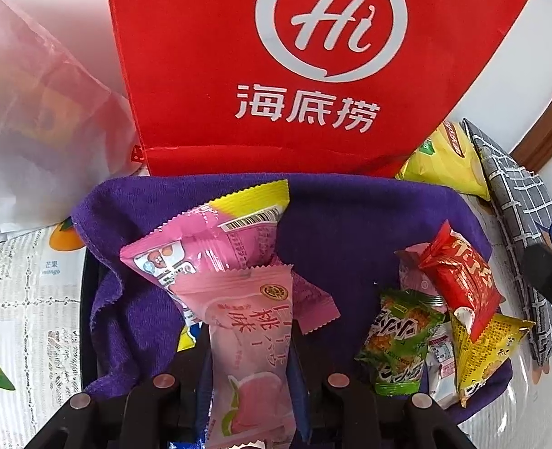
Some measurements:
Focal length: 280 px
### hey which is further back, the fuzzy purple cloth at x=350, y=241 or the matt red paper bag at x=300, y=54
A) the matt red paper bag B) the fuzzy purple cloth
B

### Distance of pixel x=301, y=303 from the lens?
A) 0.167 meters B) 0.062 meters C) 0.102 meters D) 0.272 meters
A

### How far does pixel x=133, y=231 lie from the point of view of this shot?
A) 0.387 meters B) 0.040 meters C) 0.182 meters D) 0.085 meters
C

